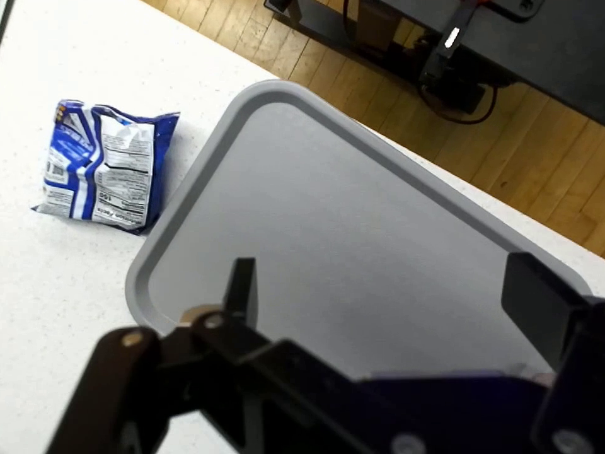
1. Does the point at column 68, row 119 fall at a range of less than 20 cm from the camera?
No.
2. Which of the point at column 226, row 320 or the point at column 242, row 122 is the shorter distance from the camera?
point at column 226, row 320
3. What depth does the camera see the blue snack packet at column 107, row 166 at (centimeters)? Digits only.
42.4
4. Report the depth value at the point at column 303, row 410. Use centimeters. Digits only.
8.0
5. What's the camera's distance to the point at column 343, row 185 (centimeters)? Digits only.
46.1
6. I want to know how far the point at column 214, row 270 is from the camera. Use centimeters. Digits only.
49.0
7. Can you estimate how far the point at column 333, row 156 is from the blue snack packet at column 107, row 166 (centimeters)? Digits only.
21.6
8. Tell me the distance from the camera to the point at column 333, row 156. Use centimeters. Digits only.
45.8
